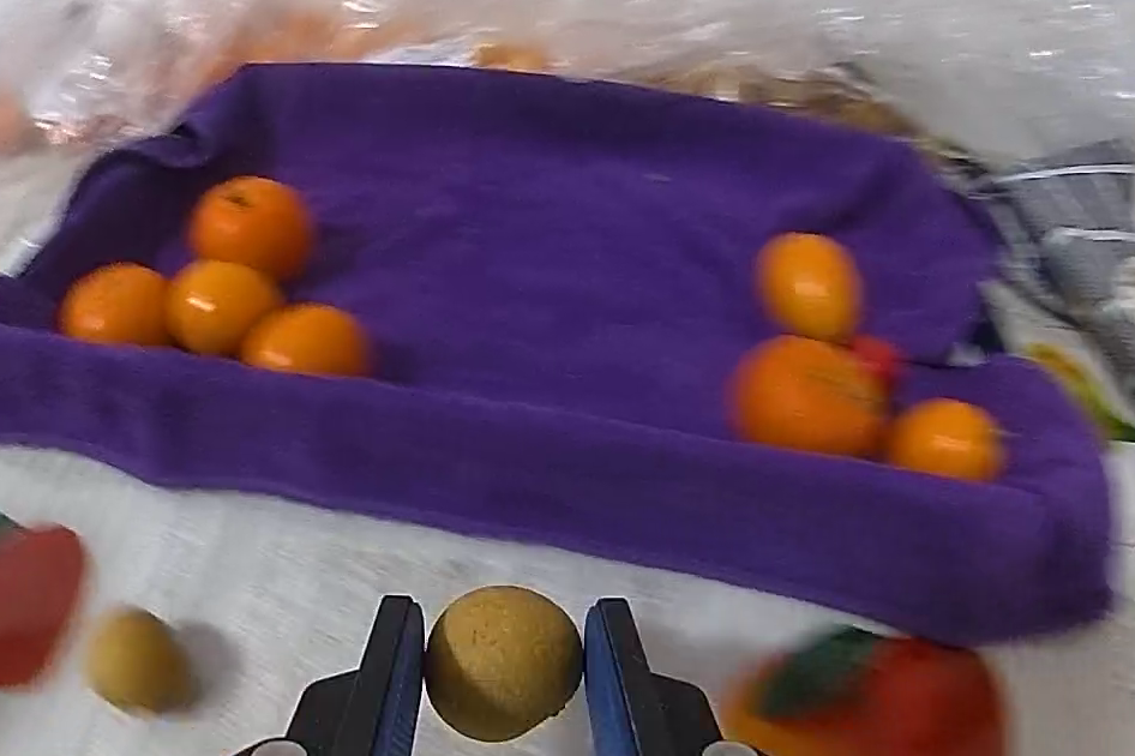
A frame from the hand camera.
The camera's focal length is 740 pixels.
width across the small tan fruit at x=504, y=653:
1.0 inches
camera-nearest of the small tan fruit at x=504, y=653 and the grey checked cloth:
the small tan fruit
